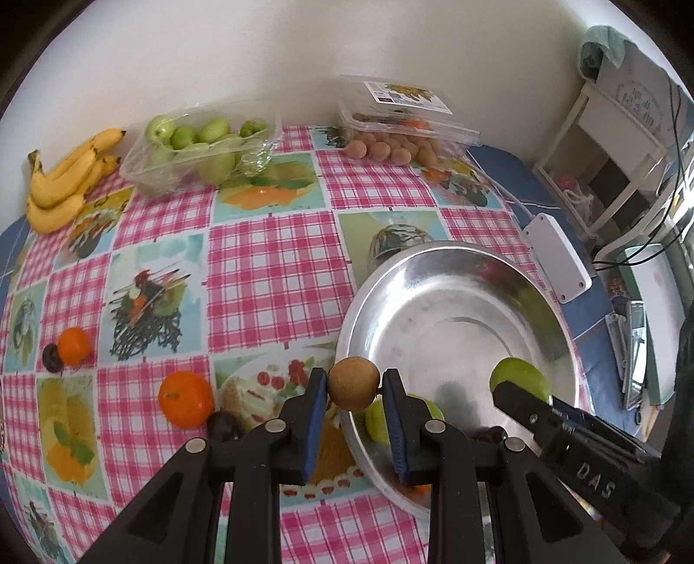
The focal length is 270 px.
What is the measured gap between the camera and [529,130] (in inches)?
14.84

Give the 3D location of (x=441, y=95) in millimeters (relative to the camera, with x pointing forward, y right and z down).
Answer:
(285, 132, -307)

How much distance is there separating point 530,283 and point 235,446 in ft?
0.89

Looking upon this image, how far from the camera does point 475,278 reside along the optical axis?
238mm

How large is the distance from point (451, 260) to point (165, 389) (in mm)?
247

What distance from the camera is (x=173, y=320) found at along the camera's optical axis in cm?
18.4

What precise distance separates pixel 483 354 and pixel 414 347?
7.0cm

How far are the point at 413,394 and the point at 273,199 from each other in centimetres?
22.4

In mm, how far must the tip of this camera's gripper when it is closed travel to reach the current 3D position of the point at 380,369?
70

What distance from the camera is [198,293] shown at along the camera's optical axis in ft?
0.65

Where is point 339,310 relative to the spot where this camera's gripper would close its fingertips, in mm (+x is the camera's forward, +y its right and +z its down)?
(83, -9, -31)

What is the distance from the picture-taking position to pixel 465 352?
0.709ft

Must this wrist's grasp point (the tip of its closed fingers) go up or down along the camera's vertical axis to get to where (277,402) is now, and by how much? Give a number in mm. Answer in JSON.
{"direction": "down", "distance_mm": 34}

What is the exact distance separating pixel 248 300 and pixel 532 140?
2.078 feet

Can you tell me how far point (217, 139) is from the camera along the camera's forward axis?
254 mm

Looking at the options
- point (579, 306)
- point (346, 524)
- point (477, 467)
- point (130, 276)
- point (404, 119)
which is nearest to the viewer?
point (477, 467)

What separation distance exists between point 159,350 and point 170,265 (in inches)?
3.16

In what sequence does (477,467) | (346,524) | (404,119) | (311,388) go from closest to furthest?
(477,467) < (311,388) < (346,524) < (404,119)

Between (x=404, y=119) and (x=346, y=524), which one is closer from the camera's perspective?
(x=346, y=524)

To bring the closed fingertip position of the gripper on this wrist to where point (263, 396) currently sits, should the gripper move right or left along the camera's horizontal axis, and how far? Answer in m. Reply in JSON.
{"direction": "left", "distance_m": 0.063}

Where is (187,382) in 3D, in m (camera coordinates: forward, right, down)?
(0.140, -0.104, 0.049)

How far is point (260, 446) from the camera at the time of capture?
0.07m

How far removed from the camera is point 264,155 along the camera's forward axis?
23.3 centimetres

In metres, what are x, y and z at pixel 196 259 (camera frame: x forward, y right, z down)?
(0.210, -0.141, -0.042)

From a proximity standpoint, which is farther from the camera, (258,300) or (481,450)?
(258,300)

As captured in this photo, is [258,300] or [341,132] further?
[341,132]

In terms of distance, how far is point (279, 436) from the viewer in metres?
0.07
